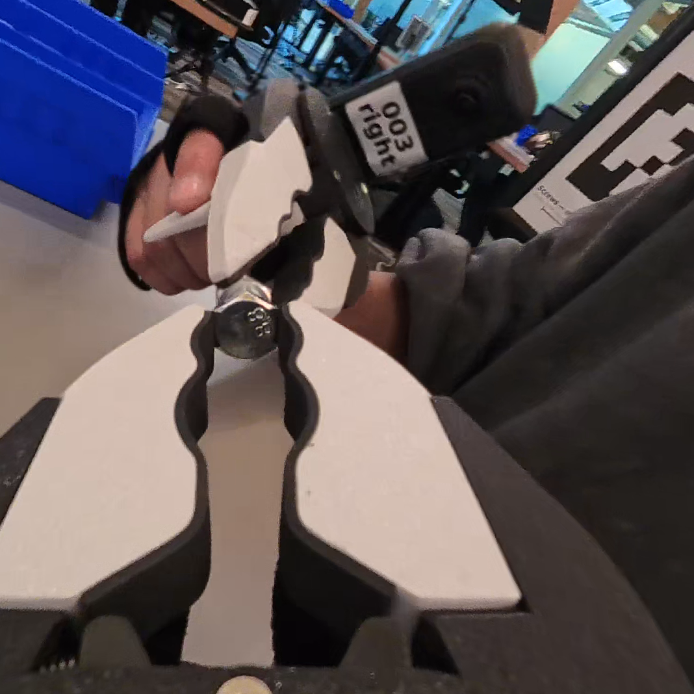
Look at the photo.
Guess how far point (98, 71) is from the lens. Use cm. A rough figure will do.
I'd estimate 49 centimetres.
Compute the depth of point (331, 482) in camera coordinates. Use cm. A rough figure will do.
Roughly 8 centimetres.
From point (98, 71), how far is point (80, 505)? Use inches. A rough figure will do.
About 22 inches apart.
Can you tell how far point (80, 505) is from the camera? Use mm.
It's roughly 68 millimetres from the lens.
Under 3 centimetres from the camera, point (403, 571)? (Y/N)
N.
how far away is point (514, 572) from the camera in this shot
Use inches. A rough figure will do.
The depth is 3 inches.
